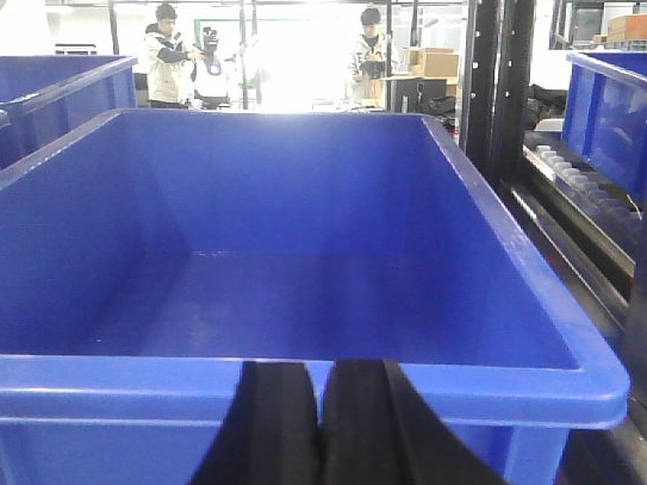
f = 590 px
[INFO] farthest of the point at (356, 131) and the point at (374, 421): The point at (356, 131)
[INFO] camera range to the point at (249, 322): 21.4 in
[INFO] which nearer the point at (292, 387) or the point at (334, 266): The point at (292, 387)
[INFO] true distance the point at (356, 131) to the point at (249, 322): 9.4 in
